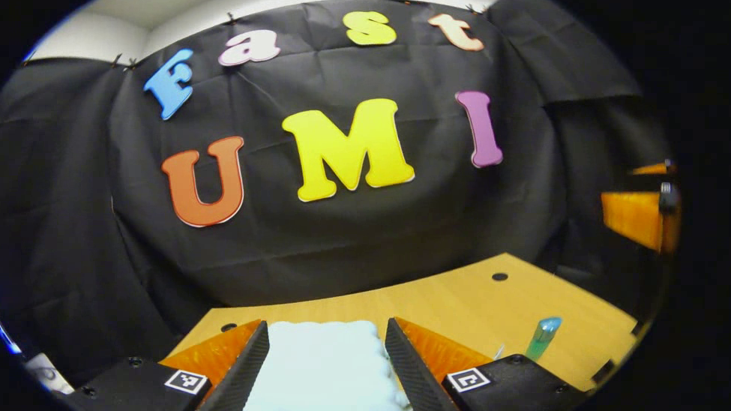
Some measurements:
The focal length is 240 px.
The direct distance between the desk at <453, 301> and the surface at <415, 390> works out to 553 millimetres.
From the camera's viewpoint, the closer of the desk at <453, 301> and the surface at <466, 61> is the desk at <453, 301>.
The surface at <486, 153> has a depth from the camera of 715 millimetres.
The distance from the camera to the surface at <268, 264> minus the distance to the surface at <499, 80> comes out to -104 millimetres.
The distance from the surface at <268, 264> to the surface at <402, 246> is 398 millimetres.
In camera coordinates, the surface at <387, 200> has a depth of 668 millimetres.
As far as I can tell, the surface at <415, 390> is 71 millimetres from the camera.
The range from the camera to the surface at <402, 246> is 695 millimetres.
